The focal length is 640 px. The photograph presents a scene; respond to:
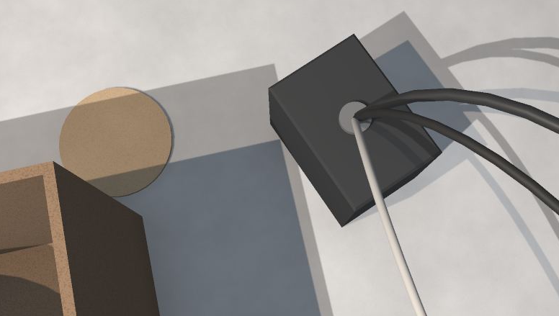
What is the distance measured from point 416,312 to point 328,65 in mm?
209

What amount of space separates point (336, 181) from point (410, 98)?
0.078 m

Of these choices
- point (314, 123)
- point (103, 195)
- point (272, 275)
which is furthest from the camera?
point (272, 275)

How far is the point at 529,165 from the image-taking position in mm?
555

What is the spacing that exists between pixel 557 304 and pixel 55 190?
1.356ft

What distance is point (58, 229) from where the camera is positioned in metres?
0.324

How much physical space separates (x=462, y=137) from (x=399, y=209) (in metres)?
0.204

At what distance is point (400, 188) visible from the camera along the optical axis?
0.551 metres

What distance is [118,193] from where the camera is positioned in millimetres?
546

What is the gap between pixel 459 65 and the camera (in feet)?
1.889

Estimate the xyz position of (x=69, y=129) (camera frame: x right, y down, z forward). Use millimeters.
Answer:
(-183, -25, 559)

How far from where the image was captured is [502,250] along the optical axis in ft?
1.770

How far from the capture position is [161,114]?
56.2 centimetres

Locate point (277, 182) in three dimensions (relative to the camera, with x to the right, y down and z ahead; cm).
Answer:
(-0.2, 2.1, 55.2)

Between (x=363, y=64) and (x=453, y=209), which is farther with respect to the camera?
(x=453, y=209)

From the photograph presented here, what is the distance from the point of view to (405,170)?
45.2 centimetres

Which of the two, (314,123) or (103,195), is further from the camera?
(314,123)

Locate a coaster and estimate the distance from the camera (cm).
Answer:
[116,141], 55.6 cm
